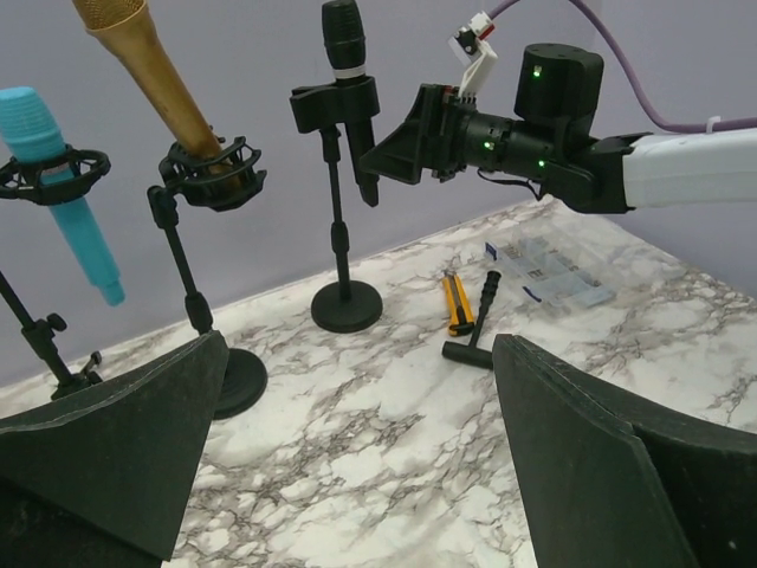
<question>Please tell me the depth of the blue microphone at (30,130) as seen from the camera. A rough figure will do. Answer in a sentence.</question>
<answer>Measured from the camera, the blue microphone at (30,130) is 0.40 metres away.</answer>
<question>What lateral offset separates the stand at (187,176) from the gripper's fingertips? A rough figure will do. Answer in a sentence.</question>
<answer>The side-to-side move that centers the gripper on the stand at (187,176) is 0.18 metres left.</answer>
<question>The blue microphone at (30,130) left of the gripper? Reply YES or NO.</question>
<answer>YES.</answer>
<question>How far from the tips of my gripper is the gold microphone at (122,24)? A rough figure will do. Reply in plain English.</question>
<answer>Distance from the fingertips to the gold microphone at (122,24): 0.34 metres.</answer>
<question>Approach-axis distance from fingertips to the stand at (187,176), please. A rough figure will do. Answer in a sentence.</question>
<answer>In the pointing direction, the distance still to close between the jaws and the stand at (187,176) is 0.29 metres.</answer>
